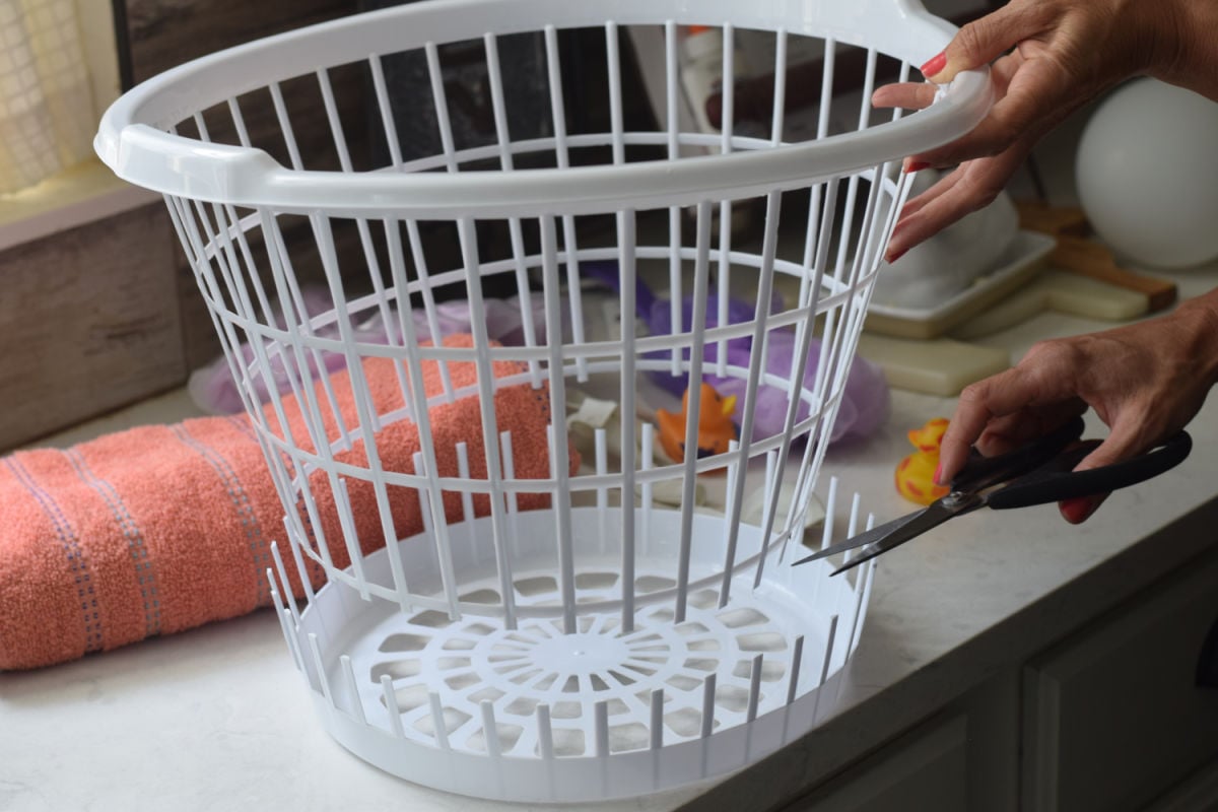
camera depth of the vertical plastic slat at (x=692, y=423)	0.846 meters
depth order the surface at (x=79, y=139) vs the black scissor handle at (x=1091, y=480) - farther	the surface at (x=79, y=139)
front-most of the surface at (x=34, y=200), the surface at (x=1189, y=4)	the surface at (x=1189, y=4)
distance from the vertical plastic slat at (x=692, y=423) to the scissors at (x=1015, y=487)	0.185 meters
the basket bottom at (x=583, y=673) distance from the black scissor handle at (x=1091, y=480)	0.258 meters
viewer distance to the scissors at (x=1015, y=487)	0.948 meters
the surface at (x=474, y=676) z distance from camera	1.021 meters
